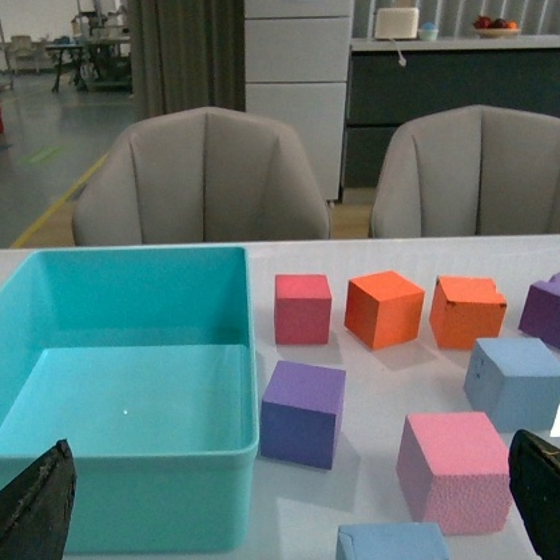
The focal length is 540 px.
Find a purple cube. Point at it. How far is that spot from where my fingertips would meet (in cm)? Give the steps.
Where the fingertips would meet: at (275, 437), depth ~ 10.2 cm
Purple cube: at (302, 414), depth ~ 40.6 cm
Forward = object depth - fingertip depth = 40.6 - 10.2 = 30.4 cm
Right of the fingertips ~ 4.8 cm
Down from the fingertips ~ 4.7 cm
Distance = sqrt(forward**2 + right**2 + down**2) = sqrt(30.4**2 + 4.8**2 + 4.7**2) = 31.1 cm
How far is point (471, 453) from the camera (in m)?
0.354
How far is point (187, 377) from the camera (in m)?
0.551
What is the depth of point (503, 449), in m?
0.355
